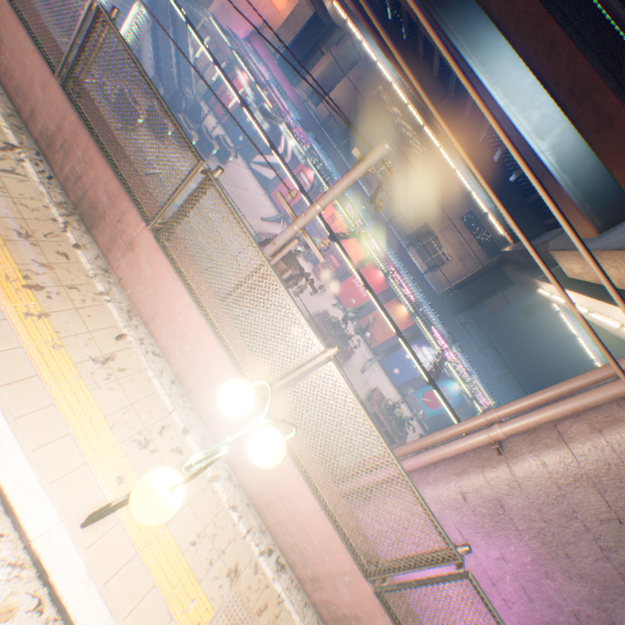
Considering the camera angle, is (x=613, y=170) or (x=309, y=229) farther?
(x=309, y=229)

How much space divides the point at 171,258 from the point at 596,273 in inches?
163

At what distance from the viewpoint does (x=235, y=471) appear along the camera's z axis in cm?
425

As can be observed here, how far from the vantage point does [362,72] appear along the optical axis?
140 ft

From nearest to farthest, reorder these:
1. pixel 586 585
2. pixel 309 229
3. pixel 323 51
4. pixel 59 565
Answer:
1. pixel 59 565
2. pixel 586 585
3. pixel 309 229
4. pixel 323 51

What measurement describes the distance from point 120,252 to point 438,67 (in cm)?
2445

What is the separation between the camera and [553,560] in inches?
172

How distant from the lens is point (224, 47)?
26.5 meters

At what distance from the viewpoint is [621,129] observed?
21.9 ft

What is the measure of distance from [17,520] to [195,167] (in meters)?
3.71

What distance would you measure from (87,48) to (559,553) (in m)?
9.17

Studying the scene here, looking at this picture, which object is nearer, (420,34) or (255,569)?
(255,569)

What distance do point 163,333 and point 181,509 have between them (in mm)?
2180

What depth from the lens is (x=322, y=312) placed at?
22.6 meters

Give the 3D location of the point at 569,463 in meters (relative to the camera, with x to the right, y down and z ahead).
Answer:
(3.39, 1.99, 4.12)

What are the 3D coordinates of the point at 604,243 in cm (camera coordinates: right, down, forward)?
(882, -208, 945)

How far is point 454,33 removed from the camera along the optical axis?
37.8 ft

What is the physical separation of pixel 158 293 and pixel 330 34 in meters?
41.1

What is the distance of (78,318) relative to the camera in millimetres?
3850

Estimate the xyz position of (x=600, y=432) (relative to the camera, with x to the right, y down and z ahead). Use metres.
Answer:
(3.72, 1.55, 4.04)

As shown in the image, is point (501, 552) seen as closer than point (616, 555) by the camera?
No

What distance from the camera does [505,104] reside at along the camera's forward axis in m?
11.3

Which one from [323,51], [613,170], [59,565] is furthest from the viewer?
[323,51]
